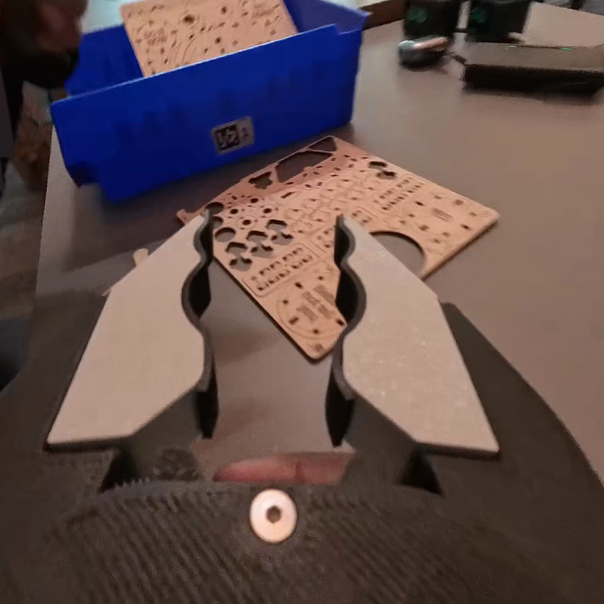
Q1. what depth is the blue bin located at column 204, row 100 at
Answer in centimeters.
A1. 31 cm

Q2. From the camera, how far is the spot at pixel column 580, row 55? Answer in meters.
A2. 0.39 m

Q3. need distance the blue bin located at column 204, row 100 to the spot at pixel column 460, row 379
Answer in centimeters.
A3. 32 cm

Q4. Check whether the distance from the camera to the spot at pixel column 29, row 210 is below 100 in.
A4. yep

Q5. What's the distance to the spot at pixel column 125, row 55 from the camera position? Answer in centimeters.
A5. 41 cm

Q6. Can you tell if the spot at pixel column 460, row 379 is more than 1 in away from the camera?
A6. yep

